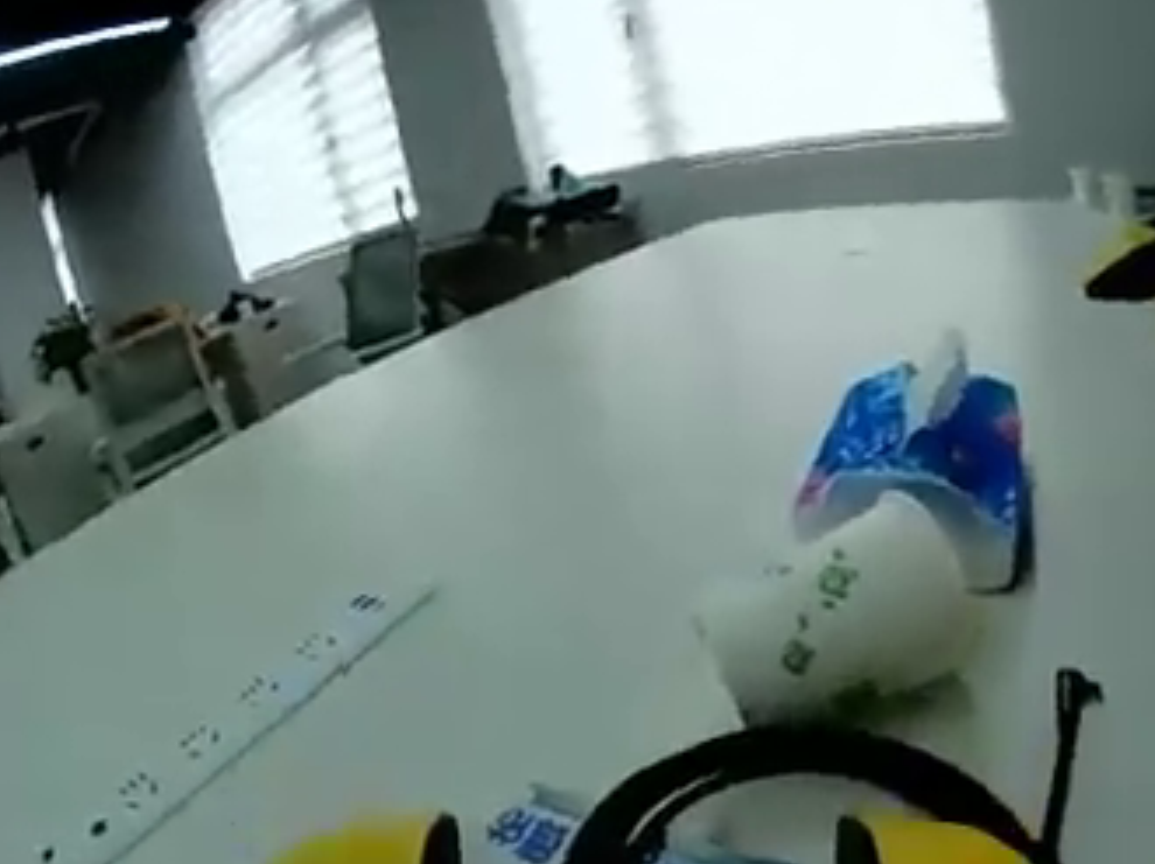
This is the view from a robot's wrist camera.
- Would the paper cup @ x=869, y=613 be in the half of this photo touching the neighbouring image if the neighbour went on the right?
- yes
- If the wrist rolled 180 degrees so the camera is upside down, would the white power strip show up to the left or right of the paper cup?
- right
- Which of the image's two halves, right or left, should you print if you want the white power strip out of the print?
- right
